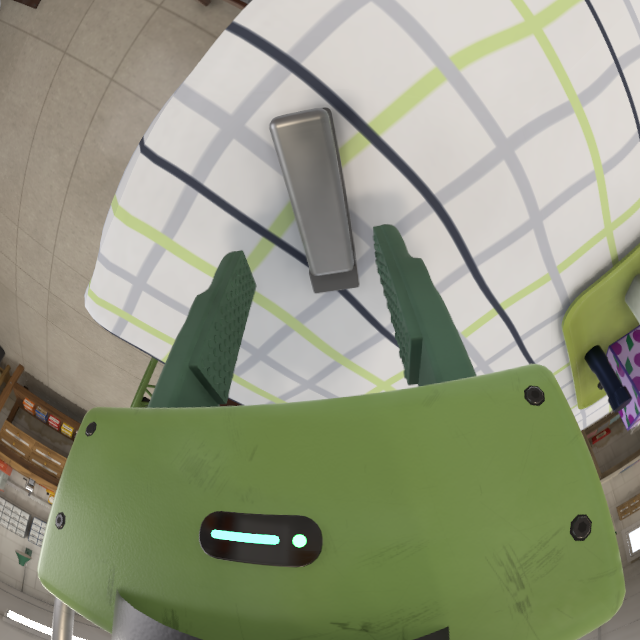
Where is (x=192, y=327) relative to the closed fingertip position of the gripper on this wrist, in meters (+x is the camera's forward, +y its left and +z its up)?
(-0.048, 0.039, -0.037)

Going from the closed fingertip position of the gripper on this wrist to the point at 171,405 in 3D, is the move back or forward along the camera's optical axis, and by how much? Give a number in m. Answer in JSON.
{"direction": "back", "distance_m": 0.072}

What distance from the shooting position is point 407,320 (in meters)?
0.078

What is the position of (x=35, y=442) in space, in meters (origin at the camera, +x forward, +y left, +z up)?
(1.538, 2.476, -1.066)

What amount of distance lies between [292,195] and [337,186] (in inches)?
0.97

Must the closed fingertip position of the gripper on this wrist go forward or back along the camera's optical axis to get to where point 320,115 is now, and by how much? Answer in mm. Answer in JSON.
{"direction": "back", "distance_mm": 27}

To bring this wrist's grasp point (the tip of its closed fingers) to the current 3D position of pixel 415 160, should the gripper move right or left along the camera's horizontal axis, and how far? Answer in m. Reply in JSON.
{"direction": "right", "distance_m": 0.070}

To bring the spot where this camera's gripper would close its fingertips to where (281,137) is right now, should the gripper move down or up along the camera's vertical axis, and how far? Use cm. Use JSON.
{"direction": "up", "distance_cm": 5.3}

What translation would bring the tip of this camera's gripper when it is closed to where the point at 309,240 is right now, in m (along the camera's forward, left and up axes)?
(0.031, 0.002, 0.013)

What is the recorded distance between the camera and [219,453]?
0.148 ft

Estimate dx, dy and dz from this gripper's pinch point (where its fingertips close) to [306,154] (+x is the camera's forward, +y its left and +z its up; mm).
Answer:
(-11, 2, 47)

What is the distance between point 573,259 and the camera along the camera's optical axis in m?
0.218

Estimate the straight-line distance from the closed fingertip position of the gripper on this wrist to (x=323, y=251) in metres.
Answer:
0.039

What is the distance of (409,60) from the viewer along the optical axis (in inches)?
5.03

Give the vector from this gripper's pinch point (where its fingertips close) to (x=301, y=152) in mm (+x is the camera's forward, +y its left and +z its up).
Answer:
(-12, 5, 48)

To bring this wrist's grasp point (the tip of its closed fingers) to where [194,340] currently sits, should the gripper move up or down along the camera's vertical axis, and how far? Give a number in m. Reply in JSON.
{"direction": "down", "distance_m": 0.041}

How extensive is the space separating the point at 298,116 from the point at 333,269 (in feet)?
0.329

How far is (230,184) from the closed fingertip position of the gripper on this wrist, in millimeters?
97

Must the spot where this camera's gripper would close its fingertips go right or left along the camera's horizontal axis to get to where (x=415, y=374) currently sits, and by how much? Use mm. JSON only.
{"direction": "right", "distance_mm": 33}

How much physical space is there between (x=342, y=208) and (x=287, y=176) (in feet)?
0.119
